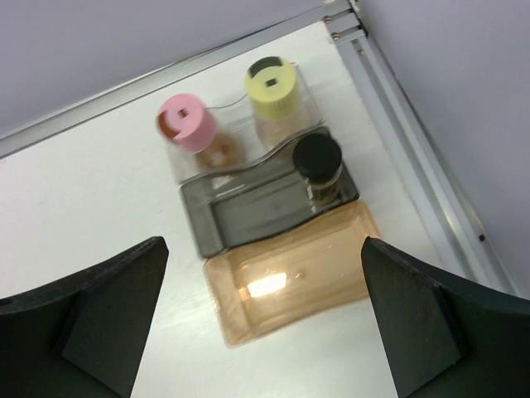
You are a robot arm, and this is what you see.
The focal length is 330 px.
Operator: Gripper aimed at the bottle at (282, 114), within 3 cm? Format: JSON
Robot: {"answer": false}
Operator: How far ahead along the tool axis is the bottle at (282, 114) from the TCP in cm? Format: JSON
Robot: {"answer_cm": 17.2}
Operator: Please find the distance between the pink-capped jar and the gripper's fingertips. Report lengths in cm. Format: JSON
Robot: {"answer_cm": 19.8}
